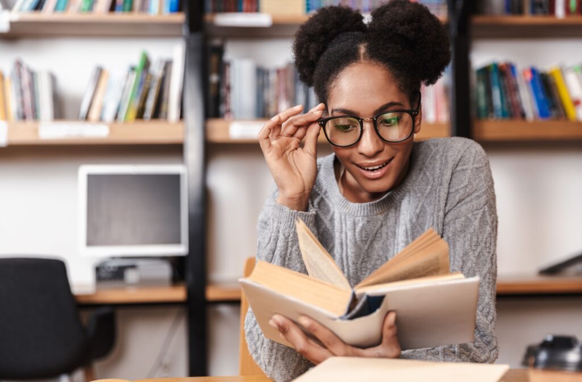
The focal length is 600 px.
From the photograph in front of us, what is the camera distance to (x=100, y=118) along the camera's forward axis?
2473 millimetres

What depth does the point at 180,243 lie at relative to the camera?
2.53 meters

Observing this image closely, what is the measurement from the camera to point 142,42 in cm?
273

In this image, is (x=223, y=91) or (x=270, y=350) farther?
(x=223, y=91)

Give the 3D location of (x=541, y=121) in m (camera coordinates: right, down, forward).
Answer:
(1.05, -0.29, 2.52)

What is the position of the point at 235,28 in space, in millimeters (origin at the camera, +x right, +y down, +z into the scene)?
(-245, -718, 2664)

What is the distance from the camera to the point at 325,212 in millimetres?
1337

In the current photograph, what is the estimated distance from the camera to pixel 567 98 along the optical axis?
8.48ft

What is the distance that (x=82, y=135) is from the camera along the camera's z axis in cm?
241

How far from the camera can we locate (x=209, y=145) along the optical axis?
9.18ft

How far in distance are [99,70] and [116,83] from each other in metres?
0.09

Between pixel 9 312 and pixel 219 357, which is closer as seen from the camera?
pixel 9 312

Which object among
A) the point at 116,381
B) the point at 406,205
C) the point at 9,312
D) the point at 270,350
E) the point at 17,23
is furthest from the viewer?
the point at 17,23

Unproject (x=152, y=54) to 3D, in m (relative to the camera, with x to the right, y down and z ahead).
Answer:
(-0.63, -0.62, 2.73)

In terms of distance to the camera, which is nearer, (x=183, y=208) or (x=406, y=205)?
(x=406, y=205)

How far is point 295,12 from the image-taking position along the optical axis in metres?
2.52

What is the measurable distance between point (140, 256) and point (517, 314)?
176 centimetres

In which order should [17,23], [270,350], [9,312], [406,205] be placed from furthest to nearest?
[17,23] → [9,312] → [406,205] → [270,350]

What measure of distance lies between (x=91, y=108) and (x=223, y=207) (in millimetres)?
730

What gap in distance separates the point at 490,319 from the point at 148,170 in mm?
1789

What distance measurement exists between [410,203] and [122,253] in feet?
5.07

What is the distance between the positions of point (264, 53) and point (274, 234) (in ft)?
5.97

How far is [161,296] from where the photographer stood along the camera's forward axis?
2.29 m
